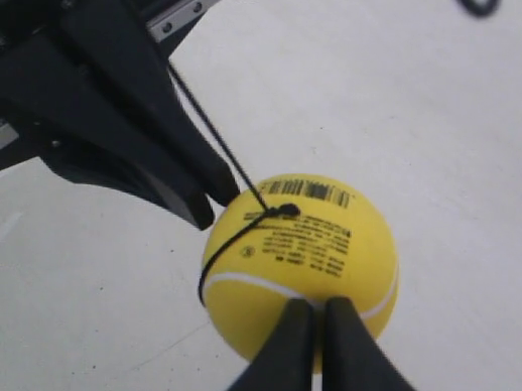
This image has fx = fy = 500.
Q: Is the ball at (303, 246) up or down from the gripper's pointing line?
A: up
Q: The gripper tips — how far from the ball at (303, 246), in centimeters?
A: 2.2 cm
